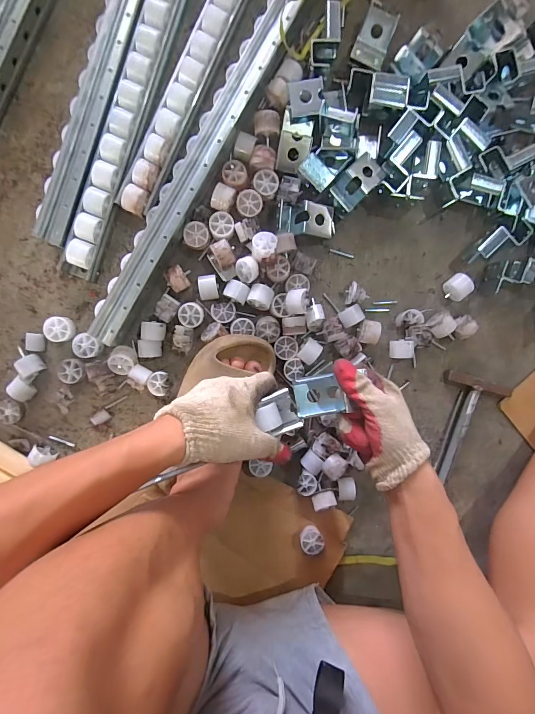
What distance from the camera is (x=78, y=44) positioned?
0.49 meters

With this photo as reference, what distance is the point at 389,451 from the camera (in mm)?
356

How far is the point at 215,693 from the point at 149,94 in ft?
2.29

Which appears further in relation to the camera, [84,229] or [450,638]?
[84,229]

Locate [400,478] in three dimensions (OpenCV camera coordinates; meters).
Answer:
(0.132, 0.120, 0.357)

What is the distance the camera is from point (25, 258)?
0.51 m

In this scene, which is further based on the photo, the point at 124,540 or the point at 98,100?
the point at 98,100

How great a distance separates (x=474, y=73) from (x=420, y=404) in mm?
481

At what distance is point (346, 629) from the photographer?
0.48 meters

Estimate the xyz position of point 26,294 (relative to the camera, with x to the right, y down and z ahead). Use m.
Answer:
(-0.344, -0.090, 0.515)

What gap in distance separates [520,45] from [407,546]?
67.1cm

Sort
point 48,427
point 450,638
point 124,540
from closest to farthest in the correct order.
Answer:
point 124,540 < point 450,638 < point 48,427

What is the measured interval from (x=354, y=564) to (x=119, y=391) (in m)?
0.45

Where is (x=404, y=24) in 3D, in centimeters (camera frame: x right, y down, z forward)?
(19.8, -48.1, 52.2)

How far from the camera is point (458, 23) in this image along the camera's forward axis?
1.743 feet

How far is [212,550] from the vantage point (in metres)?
0.55

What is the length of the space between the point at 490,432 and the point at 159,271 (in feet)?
1.87

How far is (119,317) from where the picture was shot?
0.48m

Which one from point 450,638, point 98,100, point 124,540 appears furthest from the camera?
point 98,100

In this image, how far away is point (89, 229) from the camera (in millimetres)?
482

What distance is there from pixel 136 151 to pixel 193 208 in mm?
102

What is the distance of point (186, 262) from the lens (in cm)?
52.3
